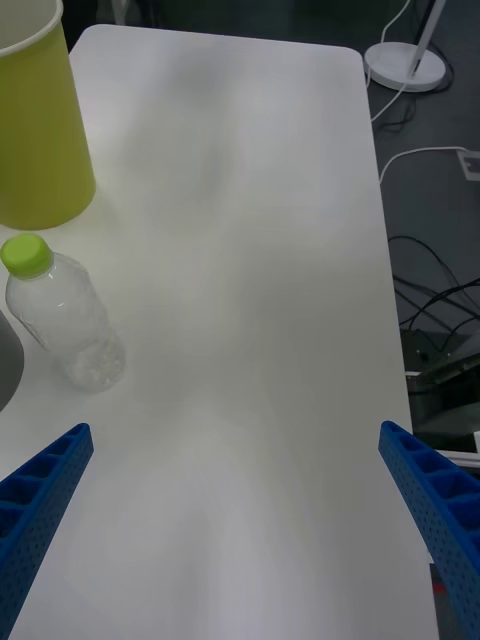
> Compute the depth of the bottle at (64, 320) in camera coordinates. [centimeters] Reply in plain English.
From the lens, the bottle at (64, 320) is about 30.9 cm away.
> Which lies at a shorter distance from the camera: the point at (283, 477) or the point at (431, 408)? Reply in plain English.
Of the point at (283, 477) and the point at (431, 408), the one in front from the camera's view is the point at (283, 477).
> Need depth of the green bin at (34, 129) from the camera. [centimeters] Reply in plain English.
The depth of the green bin at (34, 129) is 43.3 cm.
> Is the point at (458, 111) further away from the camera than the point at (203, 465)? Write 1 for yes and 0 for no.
1
